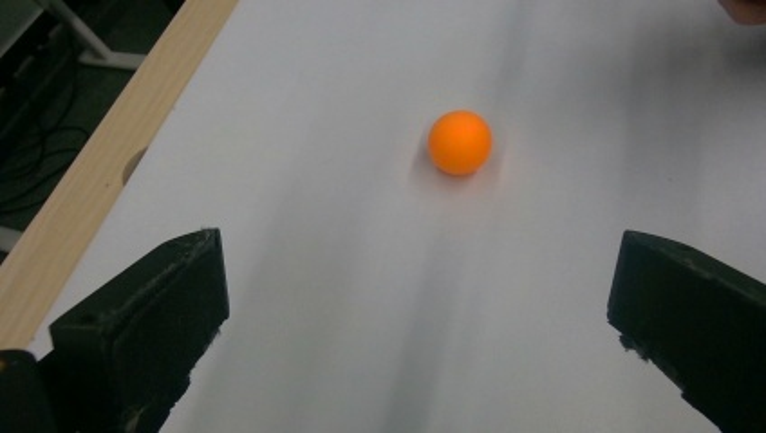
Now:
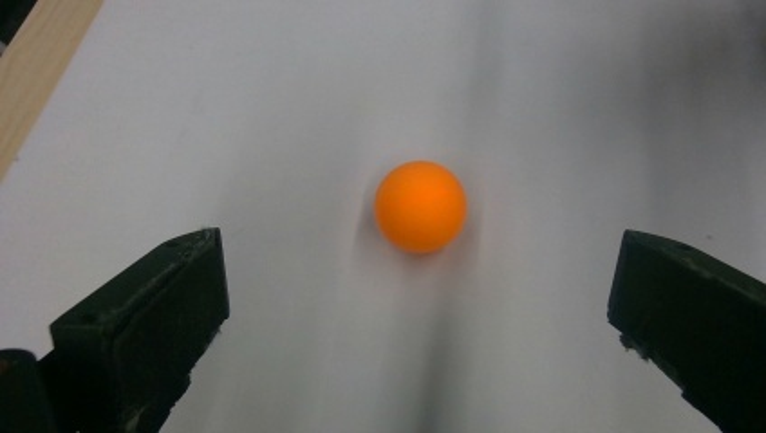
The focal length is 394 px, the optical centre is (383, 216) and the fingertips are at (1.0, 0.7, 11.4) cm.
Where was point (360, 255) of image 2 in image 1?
[413, 180]
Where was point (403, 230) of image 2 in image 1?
[446, 155]
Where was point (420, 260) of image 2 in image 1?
[456, 183]
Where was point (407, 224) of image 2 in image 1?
[449, 151]
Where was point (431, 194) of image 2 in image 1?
[466, 132]
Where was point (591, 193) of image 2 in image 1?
[589, 151]
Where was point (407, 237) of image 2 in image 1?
[449, 161]
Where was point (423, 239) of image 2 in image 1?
[460, 162]
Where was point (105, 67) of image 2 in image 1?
[235, 49]
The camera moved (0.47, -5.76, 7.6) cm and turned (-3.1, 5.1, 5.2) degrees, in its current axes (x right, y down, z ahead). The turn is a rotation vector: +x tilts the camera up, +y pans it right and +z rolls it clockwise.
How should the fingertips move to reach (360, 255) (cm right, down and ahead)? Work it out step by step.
Same point in image 1: (413, 180)
Lens distortion: small
Corrected for the turn = (413, 180) rotated by (3.1, -5.1, -5.2) degrees = (374, 158)
Disparity in y = 158 - 255 = -97 px
Pixels from centre = 158 - 216 = -58 px
Depth = (focal length × move down - pixels from centre × move ahead) / disparity = (394 × (-5.76) - (-58) × 7.6) / (-97) = (-2269.44 - (-440.8)) / (-97) = -1828.64 / (-97) = 18.9 cm
Right of the camera = (x - centre x) × depth / focal length = (360 - 383) × 18.9 / 394 = -1.1 cm
Down from the camera = (y - centre y) × depth / focal length = (255 - 216) × 18.9 / 394 = 1.9 cm
From the fingertips = (right, down, depth) - fingertips = (-1.1, 1.9, 18.9) - (1.0, 0.7, 11.4) = (-2.1, 1.2, 7.5) cm
Between the fingers? no
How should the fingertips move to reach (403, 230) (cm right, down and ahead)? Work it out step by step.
Same point in image 1: (446, 155)
Lens distortion: small
Corrected for the turn = (446, 155) rotated by (3.1, -5.1, -5.2) degrees = (404, 130)
Disparity in y = 130 - 230 = -100 px
Pixels from centre = 130 - 216 = -86 px
Depth = (focal length × move down - pixels from centre × move ahead) / disparity = (394 × (-5.76) - (-86) × 7.6) / (-100) = (-2269.44 - (-653.6)) / (-100) = -1615.84 / (-100) = 16.2 cm
Right of the camera = (x - centre x) × depth / focal length = (403 - 383) × 16.2 / 394 = 0.8 cm
Down from the camera = (y - centre y) × depth / focal length = (230 - 216) × 16.2 / 394 = 0.6 cm
From the fingertips = (right, down, depth) - fingertips = (0.8, 0.6, 16.2) - (1.0, 0.7, 11.4) = (-0.2, -0.1, 4.8) cm
Between the fingers? no
